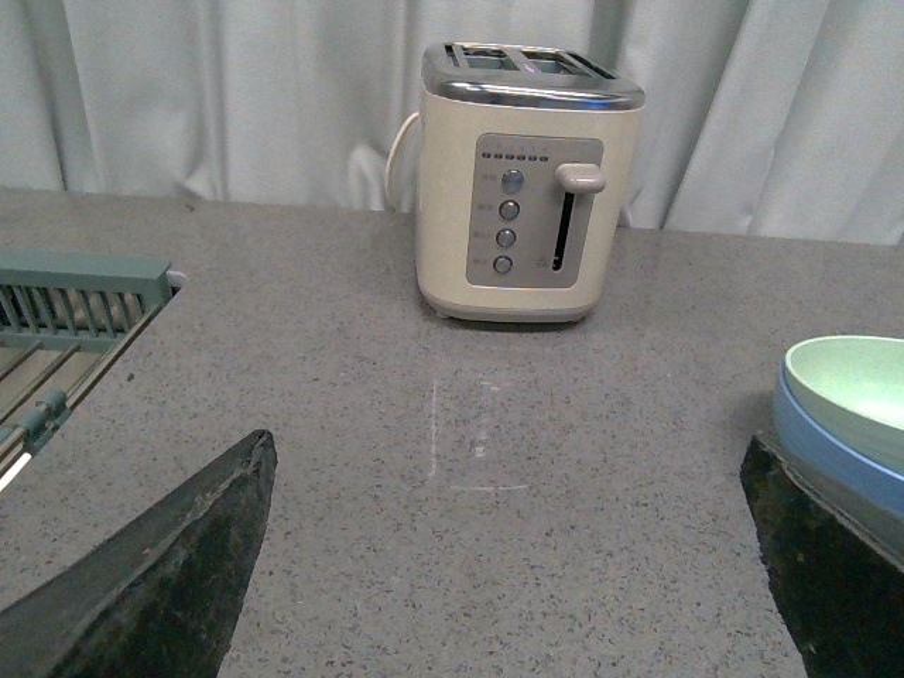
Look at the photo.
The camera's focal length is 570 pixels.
Relative to my fingers, the green bowl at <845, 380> is on my right.
The separation between the fingertips and the toaster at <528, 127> measures 32.1 cm.
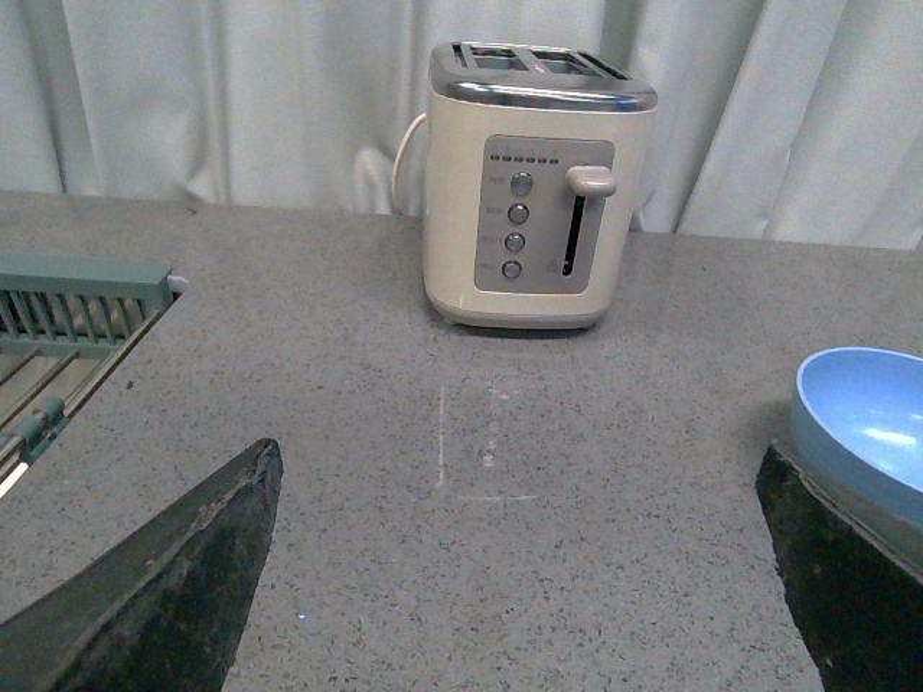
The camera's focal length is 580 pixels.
Relative to my fingers, the blue bowl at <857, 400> is on my right.
The separation between the fingertips and the toaster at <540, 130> measures 31.9 cm.
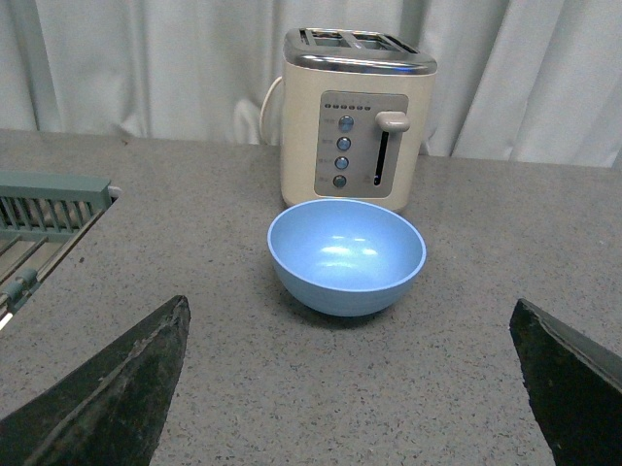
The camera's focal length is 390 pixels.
Relative to my fingers, the toaster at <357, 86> is on my right.
The separation between the fingertips and the blue bowl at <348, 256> measures 30.3 cm.
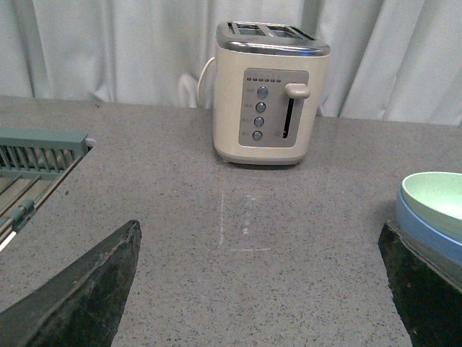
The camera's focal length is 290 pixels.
Relative to my fingers, the green bowl at <432, 194> is on my right.
The separation between the fingertips and the blue bowl at <440, 245> measures 26.9 cm.
